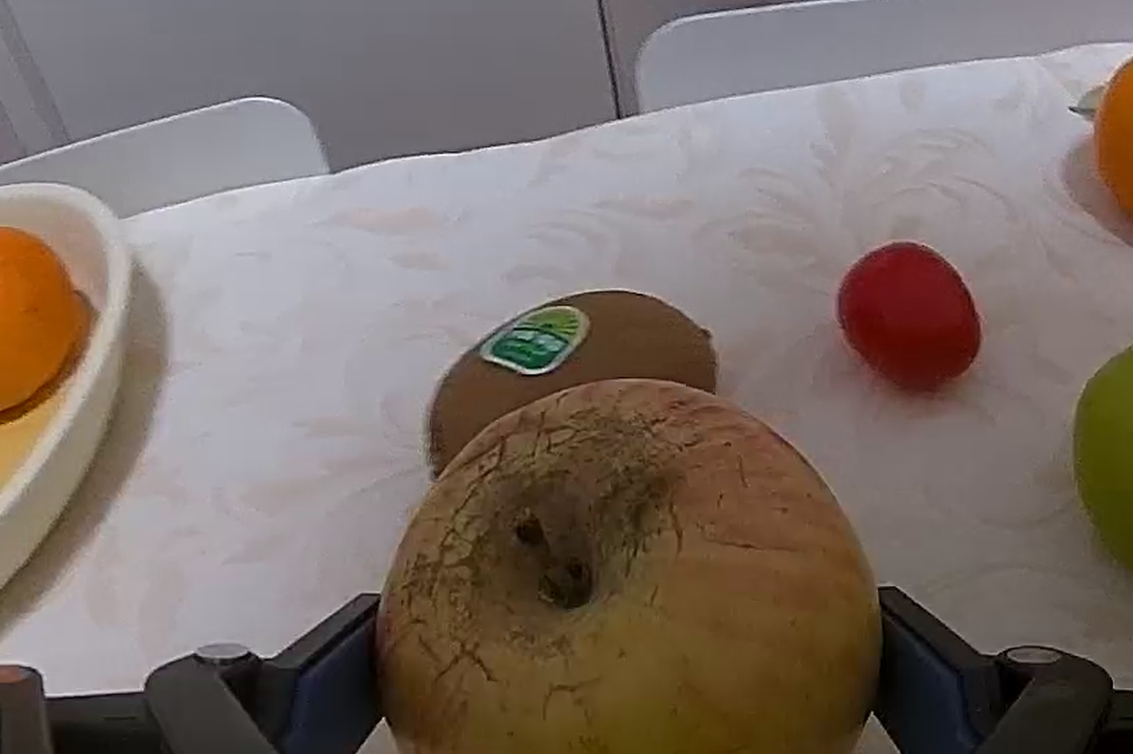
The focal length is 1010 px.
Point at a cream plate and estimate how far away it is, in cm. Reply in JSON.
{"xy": [94, 381], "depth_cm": 21.6}
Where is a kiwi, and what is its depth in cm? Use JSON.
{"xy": [577, 348], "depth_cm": 19.3}
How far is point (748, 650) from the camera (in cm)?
10.9
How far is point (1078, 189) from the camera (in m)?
0.27
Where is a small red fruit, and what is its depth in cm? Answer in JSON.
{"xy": [909, 314], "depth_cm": 21.2}
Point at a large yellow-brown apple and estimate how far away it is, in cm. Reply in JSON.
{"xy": [631, 636], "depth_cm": 10.9}
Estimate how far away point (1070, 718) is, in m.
0.08
